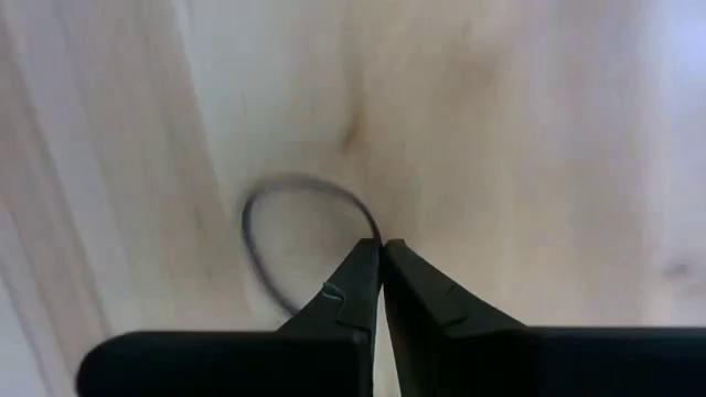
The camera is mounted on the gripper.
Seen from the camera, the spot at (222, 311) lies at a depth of 0.12 m.
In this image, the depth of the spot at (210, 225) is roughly 0.11 m.
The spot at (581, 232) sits 0.12 m from the camera.
